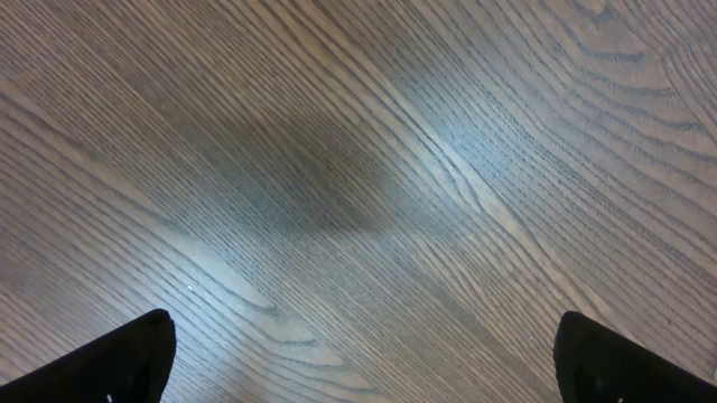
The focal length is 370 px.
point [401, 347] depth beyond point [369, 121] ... 40mm
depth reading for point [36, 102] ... 220mm
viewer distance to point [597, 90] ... 225mm
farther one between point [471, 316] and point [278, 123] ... point [471, 316]
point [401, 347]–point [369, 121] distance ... 163mm
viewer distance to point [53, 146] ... 226mm
